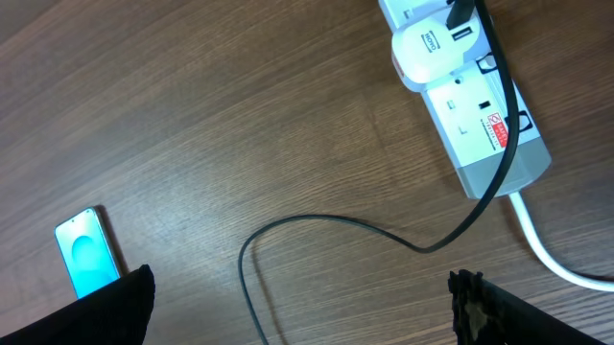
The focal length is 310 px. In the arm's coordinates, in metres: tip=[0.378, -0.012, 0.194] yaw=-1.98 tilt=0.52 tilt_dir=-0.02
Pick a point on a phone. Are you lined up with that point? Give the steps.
Phone: at (90, 260)
Going straight down, the gripper lands at: (350, 219)
Offset right in the image ≈ -0.297 m
Offset up in the image ≈ -0.056 m
Image right, in the arm's axes = (cos(yaw), sin(yaw)) = (cos(-1.98), sin(-1.98)) = (-0.398, -0.917)
Image up, in the arm's axes = (-sin(yaw), cos(yaw)) = (0.917, -0.398)
Move = offset right × image right + offset up × image up = -0.297 × (-0.398, -0.917) + (-0.056) × (0.917, -0.398) = (0.067, 0.295) m
Target = tip + move = (0.378, -0.012) + (0.067, 0.295) = (0.445, 0.283) m
Distance to move = √(0.067² + 0.295²) = 0.303 m
Lined up (within 0.02 m)? 0.303 ≥ 0.02, so no
